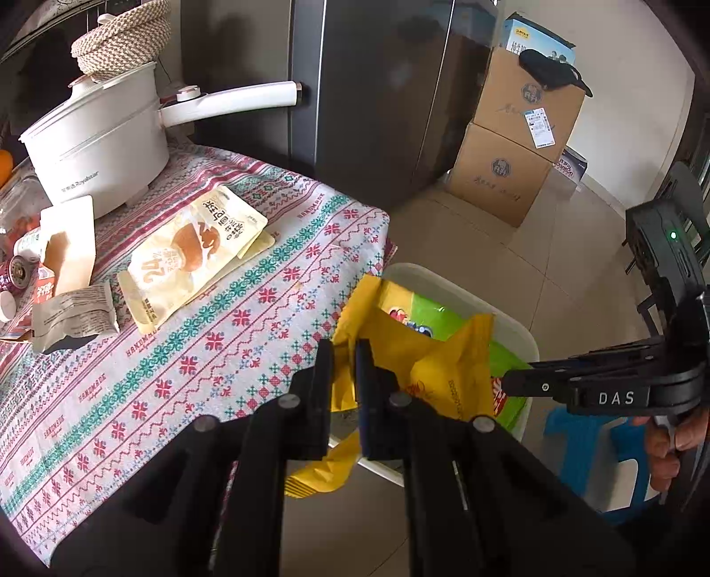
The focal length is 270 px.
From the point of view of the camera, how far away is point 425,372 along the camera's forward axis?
11.5 centimetres

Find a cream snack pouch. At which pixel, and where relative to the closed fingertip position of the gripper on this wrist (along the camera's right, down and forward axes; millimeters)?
[191, 257], offset (-141, -55, 95)

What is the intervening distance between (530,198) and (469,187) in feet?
0.777

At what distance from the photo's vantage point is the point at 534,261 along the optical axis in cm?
77.7

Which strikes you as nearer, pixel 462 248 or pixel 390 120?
pixel 390 120

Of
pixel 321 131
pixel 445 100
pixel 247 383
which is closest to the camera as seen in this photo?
pixel 247 383

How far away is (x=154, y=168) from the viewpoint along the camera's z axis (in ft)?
0.968

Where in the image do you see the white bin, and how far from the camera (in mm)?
(523, 337), 275 mm

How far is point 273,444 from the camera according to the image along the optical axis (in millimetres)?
58

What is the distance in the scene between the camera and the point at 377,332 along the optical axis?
0.436ft

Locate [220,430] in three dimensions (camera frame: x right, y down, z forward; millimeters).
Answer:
(-36, 44, 64)

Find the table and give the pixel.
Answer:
(186,354)

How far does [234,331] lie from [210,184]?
0.713 ft

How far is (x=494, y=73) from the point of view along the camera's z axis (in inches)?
22.22

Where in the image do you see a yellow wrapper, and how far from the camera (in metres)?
(448, 369), 0.116 metres

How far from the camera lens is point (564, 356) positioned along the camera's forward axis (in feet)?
1.803

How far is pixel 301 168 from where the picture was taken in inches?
17.88

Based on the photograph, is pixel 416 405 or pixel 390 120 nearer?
pixel 416 405

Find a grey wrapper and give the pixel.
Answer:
(75, 315)

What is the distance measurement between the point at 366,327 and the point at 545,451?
0.638 metres

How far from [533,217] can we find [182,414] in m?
1.306

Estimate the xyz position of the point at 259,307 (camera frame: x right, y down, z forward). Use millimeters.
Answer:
(-67, 22, 209)
